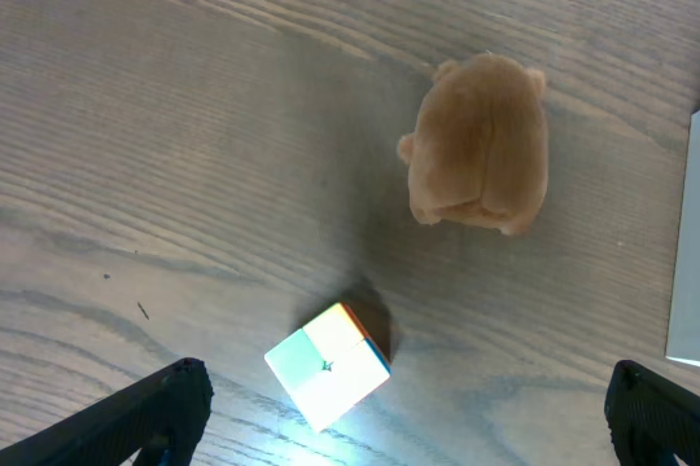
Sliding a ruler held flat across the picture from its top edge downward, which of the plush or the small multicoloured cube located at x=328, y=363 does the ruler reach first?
the plush
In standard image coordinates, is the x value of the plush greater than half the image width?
yes
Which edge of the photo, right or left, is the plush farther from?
left
